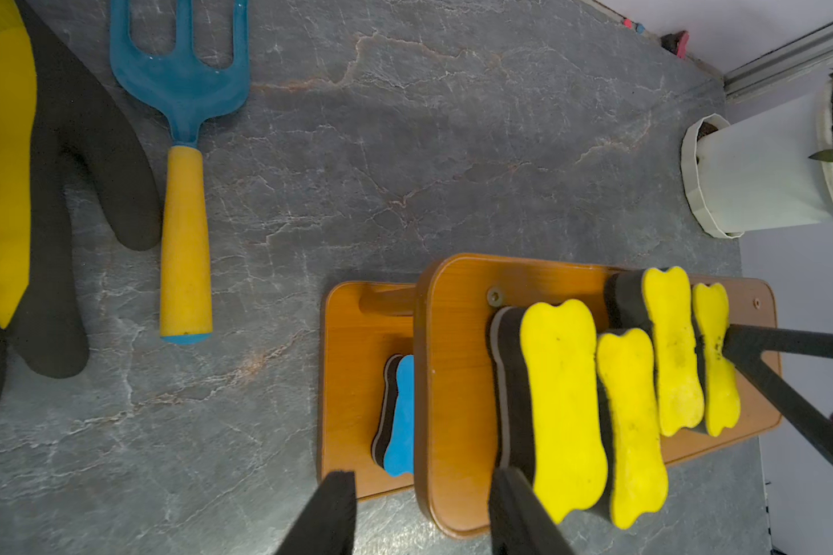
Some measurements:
**Question:** Identify whether the blue garden fork at (189, 90) is left or right of the gripper in the image. Tell me briefly.
**Answer:** Left, no doubt.

**Question:** how far in front of the tool tip is the blue garden fork at (189, 90), along the approach
Roughly is fine. Tell me briefly.
**Answer:** Around 18 centimetres forward.

**Question:** The blue garden fork at (189, 90) relative to the end effector axis, up/down, as seen from the wrist camera? Roughly is fine. Tell me briefly.
**Answer:** 8 centimetres up in the tool frame.

